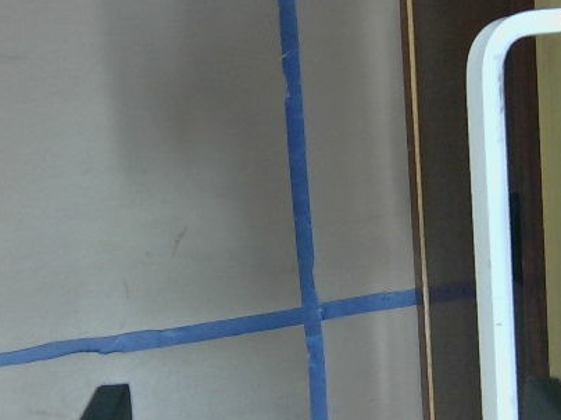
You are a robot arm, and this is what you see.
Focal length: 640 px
Q1. Say the move that gets the fingers lined up with the white handle. Measure in cm.
A1. right: 5.4 and up: 8.0

Q2. how far in front of the tool tip is the white handle, along the approach
Measure in cm. Leave out the unit.
A2. 5.5

